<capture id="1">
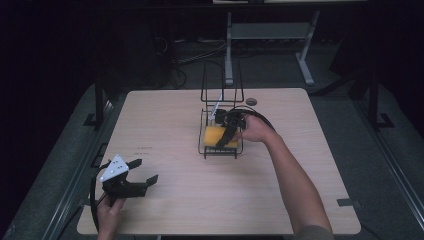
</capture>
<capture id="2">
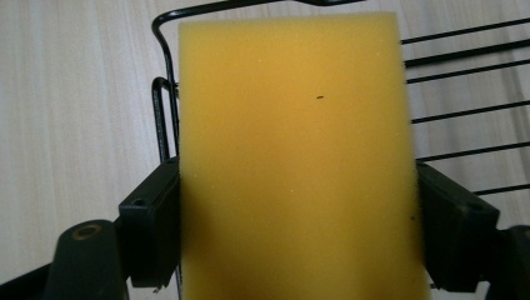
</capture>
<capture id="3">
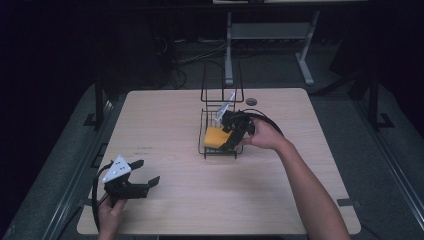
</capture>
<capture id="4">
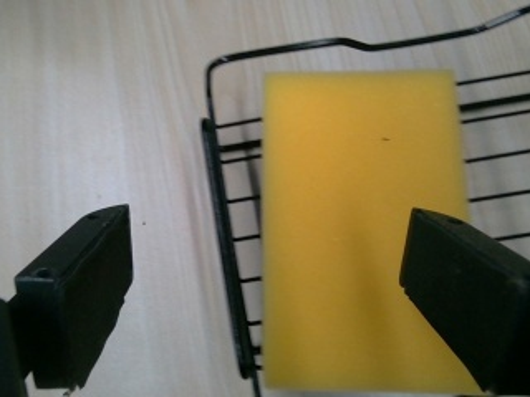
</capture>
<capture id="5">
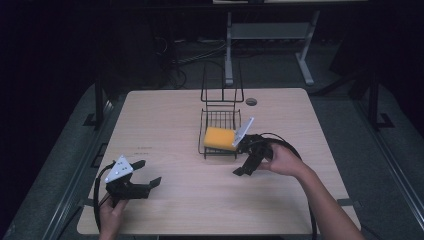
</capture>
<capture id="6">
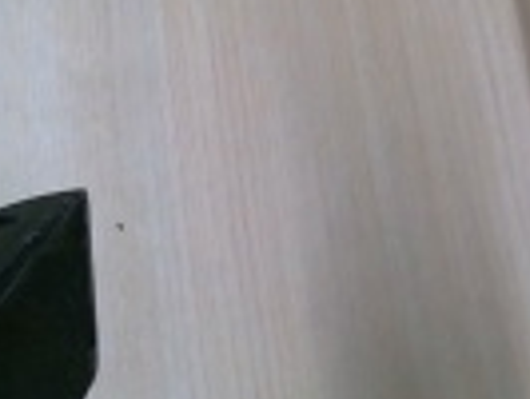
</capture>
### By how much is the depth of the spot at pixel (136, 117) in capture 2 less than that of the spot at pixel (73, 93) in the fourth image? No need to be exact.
4 cm

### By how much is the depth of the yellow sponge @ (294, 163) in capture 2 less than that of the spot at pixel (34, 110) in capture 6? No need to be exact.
11 cm

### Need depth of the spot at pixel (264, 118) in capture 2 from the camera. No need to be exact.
approx. 7 cm

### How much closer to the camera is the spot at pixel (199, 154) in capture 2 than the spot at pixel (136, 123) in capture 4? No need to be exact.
13 cm

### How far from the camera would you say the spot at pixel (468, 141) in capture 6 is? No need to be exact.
approx. 17 cm

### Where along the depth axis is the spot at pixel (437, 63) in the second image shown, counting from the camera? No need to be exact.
approx. 15 cm

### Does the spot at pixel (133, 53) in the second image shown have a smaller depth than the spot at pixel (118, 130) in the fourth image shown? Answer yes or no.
yes

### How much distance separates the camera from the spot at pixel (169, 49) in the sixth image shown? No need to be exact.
approx. 18 cm

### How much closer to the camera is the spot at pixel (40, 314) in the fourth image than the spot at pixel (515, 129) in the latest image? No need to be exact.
11 cm

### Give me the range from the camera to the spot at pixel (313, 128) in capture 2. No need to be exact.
approx. 7 cm

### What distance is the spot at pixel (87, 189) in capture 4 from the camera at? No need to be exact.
approx. 19 cm

